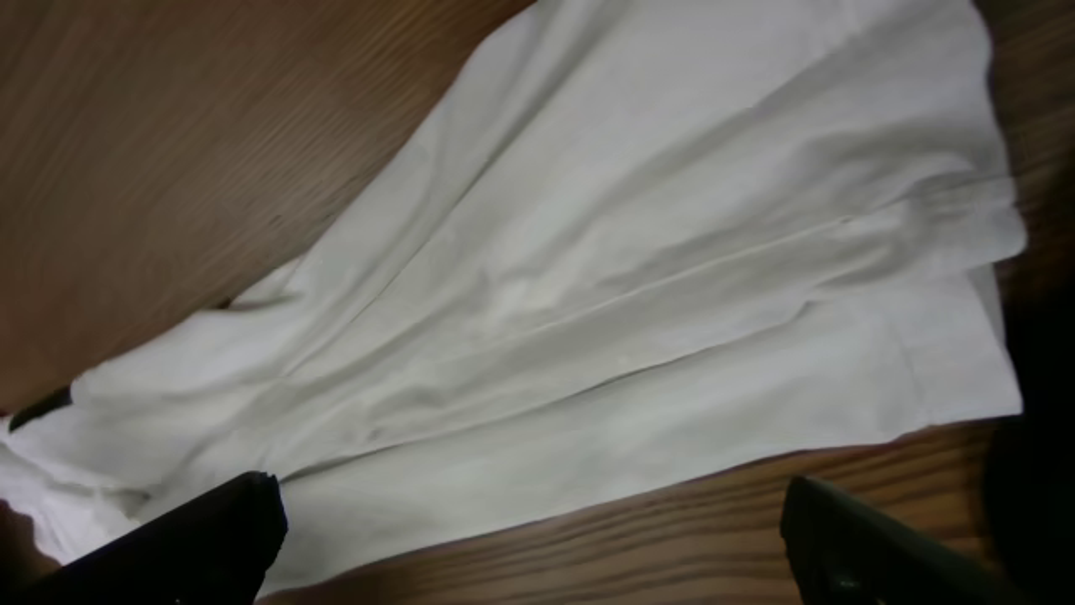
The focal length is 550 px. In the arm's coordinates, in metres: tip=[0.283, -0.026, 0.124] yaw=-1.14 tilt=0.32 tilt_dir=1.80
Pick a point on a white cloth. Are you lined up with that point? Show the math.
White cloth: at (632, 294)
Where the gripper would land: (636, 282)
Offset right in the image ≈ -0.001 m
Offset up in the image ≈ -0.004 m
Image right, in the arm's axes = (cos(yaw), sin(yaw)) = (cos(-1.14), sin(-1.14)) = (0.418, -0.909)
Image up, in the arm's axes = (-sin(yaw), cos(yaw)) = (0.909, 0.418)
Move = offset right × image right + offset up × image up = -0.001 × (0.418, -0.909) + (-0.004) × (0.909, 0.418) = (-0.004, -0.001) m
New position = tip + move = (0.283, -0.026) + (-0.004, -0.001) = (0.279, -0.027) m
Distance to move = √((-0.004)² + (-0.001)²) = 0.004 m
Lined up (within 0.02 m)? 0.004 < 0.02, so yes
